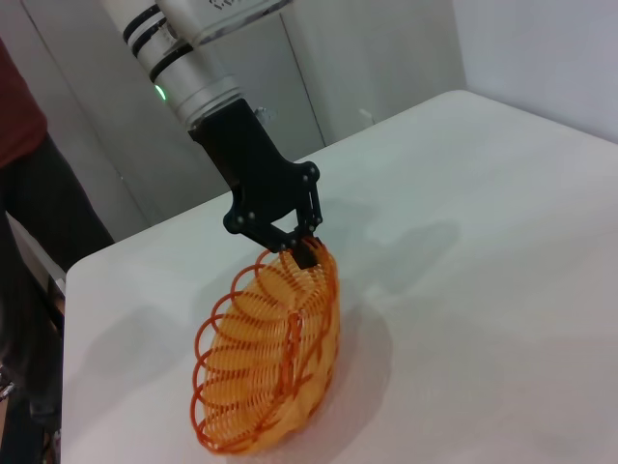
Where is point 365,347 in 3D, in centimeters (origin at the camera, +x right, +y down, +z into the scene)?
(4.2, 9.4, 48.7)

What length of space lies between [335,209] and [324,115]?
1.53 meters

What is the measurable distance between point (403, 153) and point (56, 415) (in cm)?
129.8

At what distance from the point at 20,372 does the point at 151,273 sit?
103.4 cm

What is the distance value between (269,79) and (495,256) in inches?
69.75

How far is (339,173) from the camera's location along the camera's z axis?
76.7 centimetres

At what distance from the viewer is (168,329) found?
23.11 inches

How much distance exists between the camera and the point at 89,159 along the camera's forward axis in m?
2.03

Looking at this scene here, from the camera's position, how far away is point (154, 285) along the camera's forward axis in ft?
2.18

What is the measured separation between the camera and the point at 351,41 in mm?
1634

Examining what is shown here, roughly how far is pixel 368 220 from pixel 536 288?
0.695 ft

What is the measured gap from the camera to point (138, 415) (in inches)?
19.56

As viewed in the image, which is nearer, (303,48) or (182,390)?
(182,390)

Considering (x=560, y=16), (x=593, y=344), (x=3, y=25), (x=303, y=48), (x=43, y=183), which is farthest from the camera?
(x=303, y=48)

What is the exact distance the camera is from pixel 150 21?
414 mm

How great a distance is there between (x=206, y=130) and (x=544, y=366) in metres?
0.29

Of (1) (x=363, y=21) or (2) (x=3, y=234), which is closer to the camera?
(2) (x=3, y=234)

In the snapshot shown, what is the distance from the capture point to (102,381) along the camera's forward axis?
0.55 metres

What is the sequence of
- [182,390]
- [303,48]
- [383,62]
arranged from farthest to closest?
[303,48]
[383,62]
[182,390]

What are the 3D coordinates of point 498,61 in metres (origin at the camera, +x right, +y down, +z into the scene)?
(0.238, -0.224, 0.766)

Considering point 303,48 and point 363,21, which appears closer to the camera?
point 363,21

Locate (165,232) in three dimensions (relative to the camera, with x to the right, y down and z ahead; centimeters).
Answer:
(-19.7, -0.2, 77.0)

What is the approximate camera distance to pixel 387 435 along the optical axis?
40.9 centimetres
